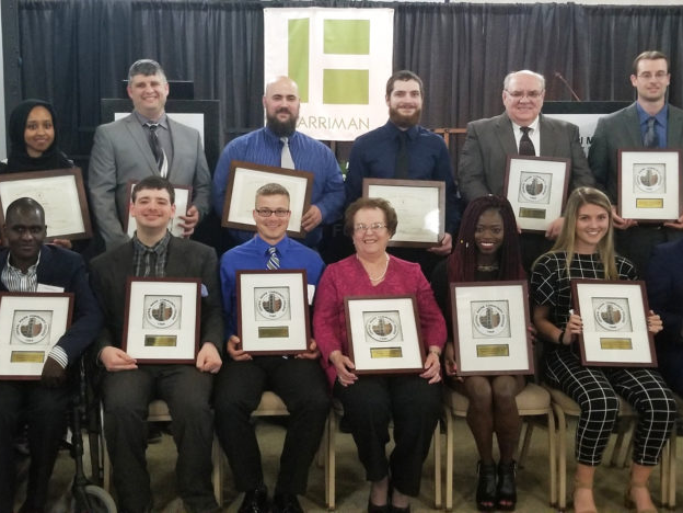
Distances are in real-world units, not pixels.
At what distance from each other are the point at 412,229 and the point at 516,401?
110 cm

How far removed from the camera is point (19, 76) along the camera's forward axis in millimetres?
6370

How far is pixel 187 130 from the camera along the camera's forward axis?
15.6 ft

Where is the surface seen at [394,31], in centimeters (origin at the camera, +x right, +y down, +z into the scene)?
(49, -210, 777)

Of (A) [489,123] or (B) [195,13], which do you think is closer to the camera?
(A) [489,123]

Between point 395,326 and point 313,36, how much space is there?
14.7ft

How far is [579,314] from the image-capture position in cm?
382

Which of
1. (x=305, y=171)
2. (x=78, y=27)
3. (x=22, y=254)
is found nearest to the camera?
(x=22, y=254)

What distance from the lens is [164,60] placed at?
763cm

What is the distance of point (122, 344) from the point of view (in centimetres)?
371

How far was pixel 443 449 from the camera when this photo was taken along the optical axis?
469 cm

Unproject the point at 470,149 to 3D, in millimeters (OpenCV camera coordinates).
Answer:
(729, -605, 4734)

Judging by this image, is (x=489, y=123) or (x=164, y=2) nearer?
(x=489, y=123)

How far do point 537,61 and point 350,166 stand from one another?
3870 mm

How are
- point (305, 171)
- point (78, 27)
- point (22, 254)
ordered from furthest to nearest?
point (78, 27), point (305, 171), point (22, 254)

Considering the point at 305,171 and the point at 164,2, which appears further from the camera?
the point at 164,2

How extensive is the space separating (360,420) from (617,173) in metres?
2.06

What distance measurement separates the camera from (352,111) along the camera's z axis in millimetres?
7574

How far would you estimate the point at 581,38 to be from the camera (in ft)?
25.6

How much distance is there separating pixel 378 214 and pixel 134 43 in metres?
4.60

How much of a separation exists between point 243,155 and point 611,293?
84.2 inches

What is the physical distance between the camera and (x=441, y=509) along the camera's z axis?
3.86 meters

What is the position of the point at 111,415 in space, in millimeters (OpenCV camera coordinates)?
(-965, 667, 3466)
